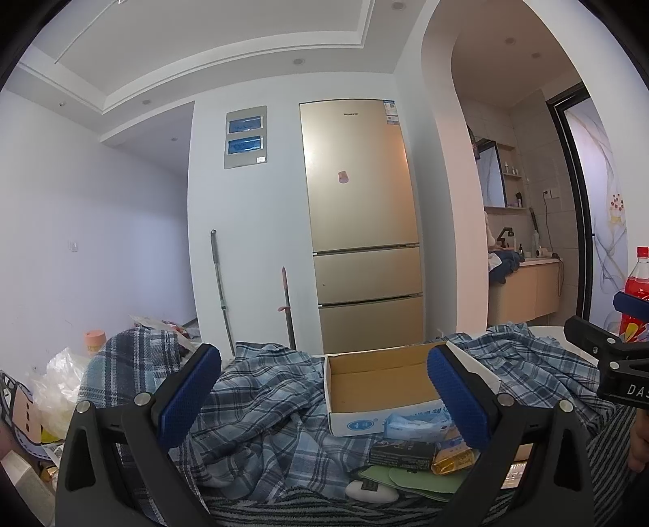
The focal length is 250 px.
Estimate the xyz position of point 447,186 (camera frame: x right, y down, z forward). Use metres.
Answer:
(0.706, -0.500, 1.247)

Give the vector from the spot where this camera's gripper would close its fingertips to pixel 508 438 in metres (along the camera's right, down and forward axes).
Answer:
(0.051, 0.011, -0.087)

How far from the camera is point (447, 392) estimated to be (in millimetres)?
85

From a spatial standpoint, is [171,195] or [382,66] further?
[171,195]

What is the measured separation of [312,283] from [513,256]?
4.427ft

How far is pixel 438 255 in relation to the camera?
4.858ft

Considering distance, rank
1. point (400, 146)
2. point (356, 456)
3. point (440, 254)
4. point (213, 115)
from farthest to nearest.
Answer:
point (213, 115) > point (440, 254) > point (400, 146) > point (356, 456)

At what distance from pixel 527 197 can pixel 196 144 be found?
9.506 feet

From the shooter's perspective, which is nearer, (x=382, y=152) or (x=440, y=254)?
(x=382, y=152)

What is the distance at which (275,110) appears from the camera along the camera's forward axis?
160.4 cm

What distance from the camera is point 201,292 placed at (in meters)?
1.702

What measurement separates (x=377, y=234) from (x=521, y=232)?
1.554 m

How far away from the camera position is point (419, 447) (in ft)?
0.620

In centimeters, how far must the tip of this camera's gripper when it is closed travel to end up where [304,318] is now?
162.1

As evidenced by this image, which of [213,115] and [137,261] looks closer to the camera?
[213,115]

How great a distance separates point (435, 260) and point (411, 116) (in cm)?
108.0

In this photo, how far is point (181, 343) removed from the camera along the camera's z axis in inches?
15.22

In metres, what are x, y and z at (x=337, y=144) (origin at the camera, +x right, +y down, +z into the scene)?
(0.065, -0.645, 1.131)

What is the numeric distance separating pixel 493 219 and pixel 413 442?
2.025 metres

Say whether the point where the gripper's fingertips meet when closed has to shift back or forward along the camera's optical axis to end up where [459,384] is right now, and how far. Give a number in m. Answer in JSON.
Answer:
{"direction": "back", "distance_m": 0.055}

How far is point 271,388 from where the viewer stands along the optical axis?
0.362 meters

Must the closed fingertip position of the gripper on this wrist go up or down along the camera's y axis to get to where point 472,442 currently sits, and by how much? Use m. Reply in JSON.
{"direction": "down", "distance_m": 0.022}

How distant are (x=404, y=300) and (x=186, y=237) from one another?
3.584m

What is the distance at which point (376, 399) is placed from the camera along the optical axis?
342mm

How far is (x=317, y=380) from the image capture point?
0.419 meters

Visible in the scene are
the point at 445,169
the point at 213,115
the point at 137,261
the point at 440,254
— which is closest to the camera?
the point at 445,169

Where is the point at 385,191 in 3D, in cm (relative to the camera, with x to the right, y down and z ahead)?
(30.2, -40.2, 115.3)
